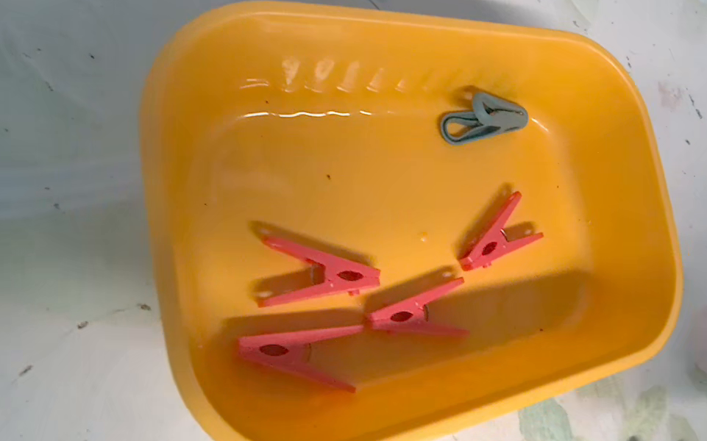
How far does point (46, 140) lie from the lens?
0.24 metres

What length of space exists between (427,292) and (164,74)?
144 mm

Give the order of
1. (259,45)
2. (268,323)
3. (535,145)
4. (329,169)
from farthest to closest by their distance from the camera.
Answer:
(535,145), (329,169), (268,323), (259,45)

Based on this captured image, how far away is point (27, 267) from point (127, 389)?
0.191 ft

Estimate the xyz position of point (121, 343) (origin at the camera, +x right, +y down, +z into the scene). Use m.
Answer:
(-0.089, 0.047, 0.227)

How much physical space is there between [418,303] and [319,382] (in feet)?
0.19

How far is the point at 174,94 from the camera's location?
0.19 metres

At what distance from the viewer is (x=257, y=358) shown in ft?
0.74

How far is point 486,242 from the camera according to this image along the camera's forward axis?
27.1 centimetres

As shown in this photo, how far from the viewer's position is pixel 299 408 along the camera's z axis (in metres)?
0.23

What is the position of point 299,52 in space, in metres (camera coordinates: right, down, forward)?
(-0.020, -0.067, 0.225)

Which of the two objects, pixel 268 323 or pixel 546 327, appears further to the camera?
pixel 546 327

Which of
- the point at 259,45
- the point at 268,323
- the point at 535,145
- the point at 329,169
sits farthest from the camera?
the point at 535,145

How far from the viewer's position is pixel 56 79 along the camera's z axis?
0.791 feet

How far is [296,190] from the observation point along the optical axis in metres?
0.25

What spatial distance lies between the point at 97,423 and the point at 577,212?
26.4cm

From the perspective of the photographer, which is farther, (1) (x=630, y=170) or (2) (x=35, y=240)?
(1) (x=630, y=170)

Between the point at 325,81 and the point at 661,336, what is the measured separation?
0.675 ft

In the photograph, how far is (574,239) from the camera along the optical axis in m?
0.29

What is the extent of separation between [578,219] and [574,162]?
0.04 metres

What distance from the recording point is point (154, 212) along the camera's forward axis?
17.7 cm

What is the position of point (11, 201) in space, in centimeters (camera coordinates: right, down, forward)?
(-12.7, -0.7, 22.8)

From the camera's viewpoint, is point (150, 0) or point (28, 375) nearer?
point (28, 375)
